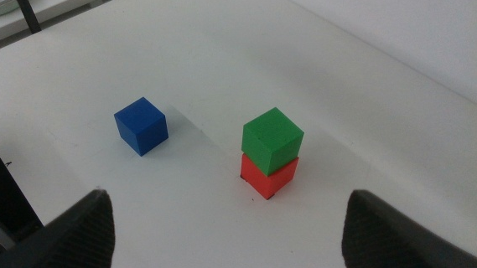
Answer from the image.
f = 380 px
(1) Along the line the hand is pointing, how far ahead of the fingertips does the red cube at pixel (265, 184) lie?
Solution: 30.7 cm
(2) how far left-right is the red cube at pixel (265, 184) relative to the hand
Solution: right 6.3 cm
